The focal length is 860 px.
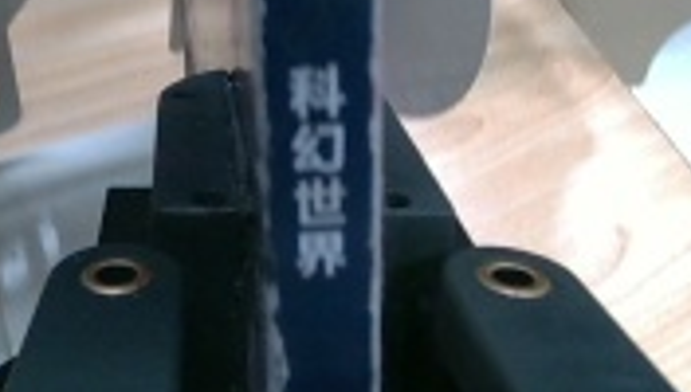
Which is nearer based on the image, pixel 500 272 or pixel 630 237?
pixel 500 272

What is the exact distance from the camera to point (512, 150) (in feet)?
1.076

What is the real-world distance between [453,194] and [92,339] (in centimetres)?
25.5

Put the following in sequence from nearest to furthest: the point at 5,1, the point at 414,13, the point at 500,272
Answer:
the point at 500,272, the point at 414,13, the point at 5,1

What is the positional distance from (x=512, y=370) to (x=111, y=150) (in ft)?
0.807

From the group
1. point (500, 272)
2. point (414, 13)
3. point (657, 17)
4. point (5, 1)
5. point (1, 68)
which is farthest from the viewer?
point (657, 17)

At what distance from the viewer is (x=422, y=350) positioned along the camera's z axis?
83 mm

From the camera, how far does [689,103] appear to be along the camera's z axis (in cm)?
35.3

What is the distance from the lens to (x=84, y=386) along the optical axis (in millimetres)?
60

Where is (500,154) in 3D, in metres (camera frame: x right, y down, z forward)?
(0.054, -0.016, 0.326)

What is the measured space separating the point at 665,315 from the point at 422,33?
0.156 meters

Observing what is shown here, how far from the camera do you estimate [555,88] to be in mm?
347

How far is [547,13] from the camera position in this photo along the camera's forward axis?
0.366m

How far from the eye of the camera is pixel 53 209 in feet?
0.910

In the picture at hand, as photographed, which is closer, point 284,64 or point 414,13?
point 284,64

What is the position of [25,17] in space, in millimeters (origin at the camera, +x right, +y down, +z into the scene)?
(-125, -70, 316)

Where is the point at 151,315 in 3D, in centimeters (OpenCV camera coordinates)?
(-1.6, 1.0, 6.8)

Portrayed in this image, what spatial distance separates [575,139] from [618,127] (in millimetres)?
19

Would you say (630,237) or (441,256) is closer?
(441,256)

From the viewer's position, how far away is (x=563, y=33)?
36.2 cm

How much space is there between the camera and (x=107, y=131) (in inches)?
11.71

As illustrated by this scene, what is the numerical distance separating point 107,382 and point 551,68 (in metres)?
0.314

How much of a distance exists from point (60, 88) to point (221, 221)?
0.807 ft
